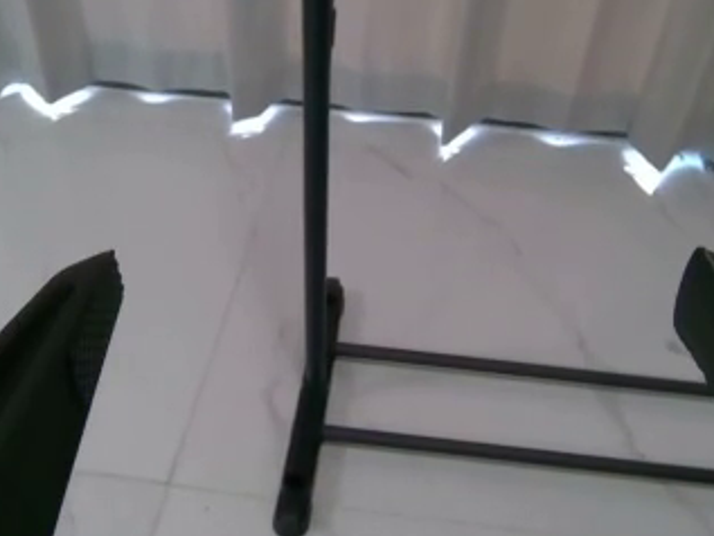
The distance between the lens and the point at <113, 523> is 79.5 centimeters.
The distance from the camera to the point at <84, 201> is 124.4 centimeters.
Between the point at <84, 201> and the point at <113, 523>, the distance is 63.2 centimeters.
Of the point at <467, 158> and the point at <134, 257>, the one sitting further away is the point at <467, 158>.
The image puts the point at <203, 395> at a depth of 94.3 centimeters.
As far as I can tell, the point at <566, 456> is 89.8 centimeters from the camera.
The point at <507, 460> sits 89.0 centimeters from the camera.
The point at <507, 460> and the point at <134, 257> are 63.1 centimeters apart.
